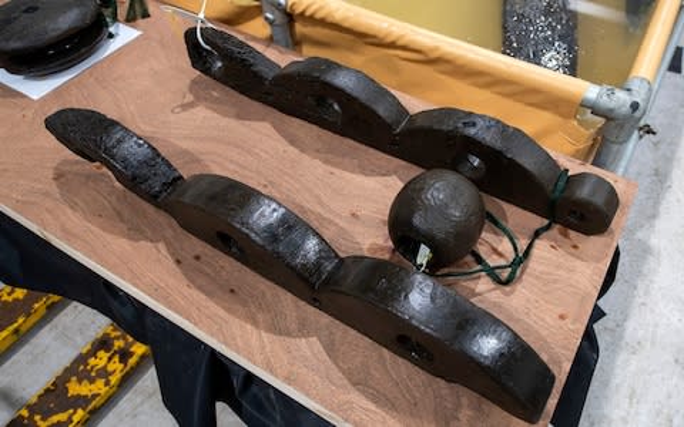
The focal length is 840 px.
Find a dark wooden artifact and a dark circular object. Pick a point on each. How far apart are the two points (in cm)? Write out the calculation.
Dark wooden artifact: at (324, 272), depth ≈ 110.7 cm
Dark circular object: at (436, 217), depth ≈ 109.3 cm
Gap in the image plane ≈ 16.3 cm
Depth gap = 110.7 - 109.3 = 1.4 cm
Distance = sqrt(gap in the image plane^2 + depth gap^2) = sqrt(16.3^2 + 1.4^2) = 16.4 cm
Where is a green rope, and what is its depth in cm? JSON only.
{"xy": [513, 244], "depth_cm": 117.4}
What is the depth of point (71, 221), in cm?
125.1
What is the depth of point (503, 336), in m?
1.01
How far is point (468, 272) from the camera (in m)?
1.14
